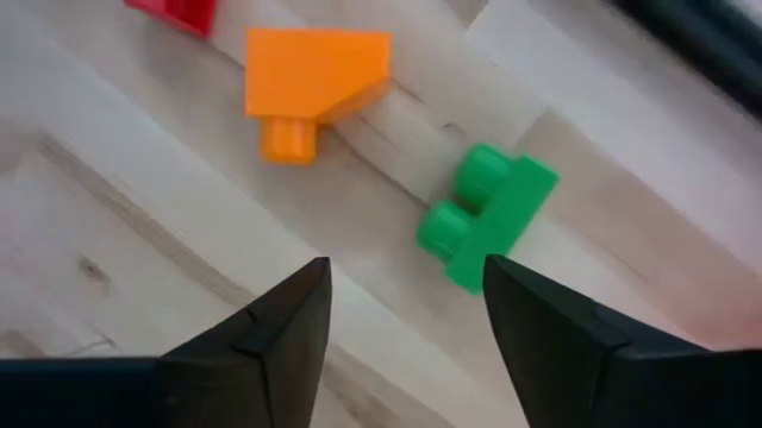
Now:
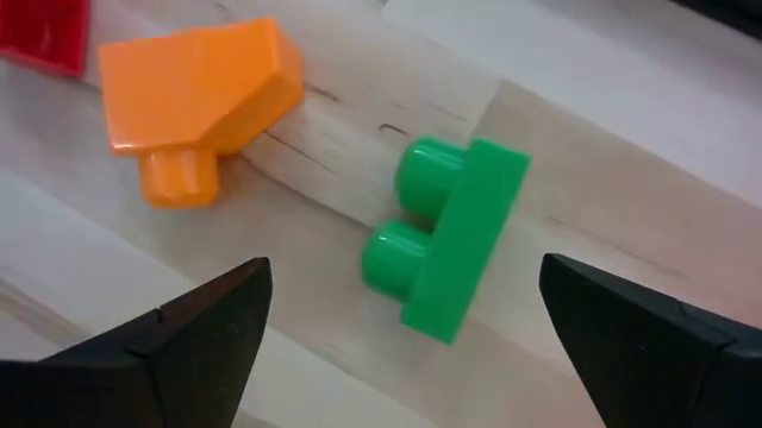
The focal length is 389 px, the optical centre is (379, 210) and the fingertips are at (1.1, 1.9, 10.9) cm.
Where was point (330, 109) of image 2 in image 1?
[409, 104]
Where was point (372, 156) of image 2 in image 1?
[435, 146]
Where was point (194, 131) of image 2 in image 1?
[312, 110]
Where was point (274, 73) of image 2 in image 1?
[382, 76]
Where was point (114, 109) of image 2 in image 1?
[253, 83]
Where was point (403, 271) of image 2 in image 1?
[450, 241]
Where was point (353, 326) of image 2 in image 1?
[398, 274]
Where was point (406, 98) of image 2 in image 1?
[471, 105]
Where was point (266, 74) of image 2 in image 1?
[376, 76]
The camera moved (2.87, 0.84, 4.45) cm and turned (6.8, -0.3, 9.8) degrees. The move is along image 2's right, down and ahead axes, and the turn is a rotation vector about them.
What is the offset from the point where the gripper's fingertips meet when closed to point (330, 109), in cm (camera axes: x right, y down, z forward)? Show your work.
In image 1: (409, 104)
Lens distortion: small
Corrected for the turn = (409, 104) rotated by (-6.8, 0.3, -9.8) degrees = (396, 148)
Shift in x = 396 - 330 = 66 px
Pixels from centre = 396 - 379 = 17 px
Depth = (focal length * move right - pixels from centre * move ahead) / shift = (389 * 2.87 - 17 * 4.45) / 66 = (1116.43 - 75.65) / 66 = 1040.78 / 66 = 15.8 cm
Right of the camera = (x - centre x) * depth / focal length = (330 - 379) * 15.8 / 389 = -2.0 cm
Down from the camera = (y - centre y) * depth / focal length = (109 - 210) * 15.8 / 389 = -4.1 cm
From the fingertips = (right, down, depth) - fingertips = (-2.0, -4.1, 15.8) - (1.1, 1.9, 10.9) = (-3.1, -6.0, 4.9) cm
Is that point where the fingertips would close? no
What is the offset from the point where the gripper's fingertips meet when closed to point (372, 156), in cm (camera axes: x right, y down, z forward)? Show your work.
In image 1: (435, 146)
Lens distortion: small
Corrected for the turn = (435, 146) rotated by (-6.8, 0.3, -9.8) degrees = (429, 184)
Shift in x = 429 - 372 = 57 px
Pixels from centre = 429 - 379 = 50 px
Depth = (focal length * move right - pixels from centre * move ahead) / shift = (389 * 2.87 - 50 * 4.45) / 57 = (1116.43 - 222.5) / 57 = 893.93 / 57 = 15.7 cm
Right of the camera = (x - centre x) * depth / focal length = (372 - 379) * 15.7 / 389 = -0.3 cm
Down from the camera = (y - centre y) * depth / focal length = (156 - 210) * 15.7 / 389 = -2.2 cm
From the fingertips = (right, down, depth) - fingertips = (-0.3, -2.2, 15.7) - (1.1, 1.9, 10.9) = (-1.4, -4.1, 4.8) cm
Is that point where the fingertips would close? no
